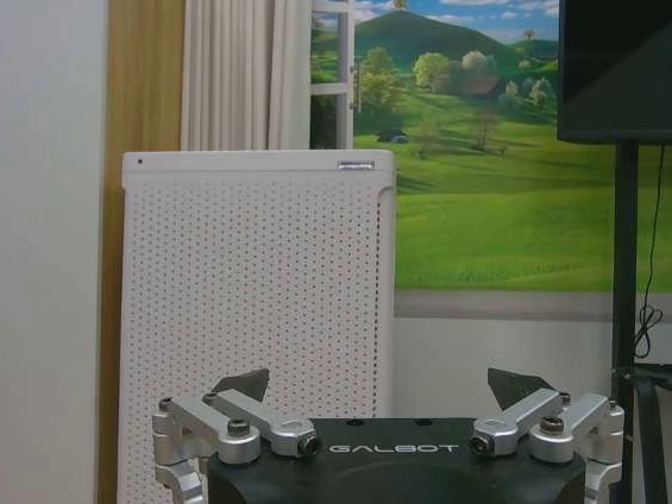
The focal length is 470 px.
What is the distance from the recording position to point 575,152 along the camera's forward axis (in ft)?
4.368

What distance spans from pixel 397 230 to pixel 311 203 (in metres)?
0.509

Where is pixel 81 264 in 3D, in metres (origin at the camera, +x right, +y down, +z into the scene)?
(-0.555, 0.028, 1.036)

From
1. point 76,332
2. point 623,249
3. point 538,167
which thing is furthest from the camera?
point 538,167

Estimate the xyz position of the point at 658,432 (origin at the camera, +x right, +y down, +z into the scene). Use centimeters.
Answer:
(73.6, 41.2, 101.7)

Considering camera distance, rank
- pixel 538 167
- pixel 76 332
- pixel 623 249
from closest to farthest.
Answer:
pixel 76 332, pixel 623 249, pixel 538 167

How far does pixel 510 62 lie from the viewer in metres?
1.378

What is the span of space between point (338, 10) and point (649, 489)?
1.540 m

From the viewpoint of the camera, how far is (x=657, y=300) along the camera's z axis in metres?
1.280

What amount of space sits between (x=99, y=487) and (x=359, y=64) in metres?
1.322

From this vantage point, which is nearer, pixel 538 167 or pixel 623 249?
pixel 623 249

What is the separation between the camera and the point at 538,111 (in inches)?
53.49

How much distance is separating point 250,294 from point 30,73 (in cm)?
71.7

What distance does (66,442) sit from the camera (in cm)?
102.9

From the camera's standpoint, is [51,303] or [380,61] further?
[380,61]

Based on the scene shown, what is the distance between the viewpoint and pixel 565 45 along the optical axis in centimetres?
108.1

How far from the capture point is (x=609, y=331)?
51.15 inches

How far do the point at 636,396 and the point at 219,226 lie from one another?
3.367 ft

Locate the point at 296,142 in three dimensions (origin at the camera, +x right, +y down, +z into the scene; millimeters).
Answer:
(-111, -311, 1344)

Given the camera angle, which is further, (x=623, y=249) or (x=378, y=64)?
(x=378, y=64)

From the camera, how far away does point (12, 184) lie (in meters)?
1.073

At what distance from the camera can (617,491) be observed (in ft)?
3.716

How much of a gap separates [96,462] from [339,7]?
4.632 feet
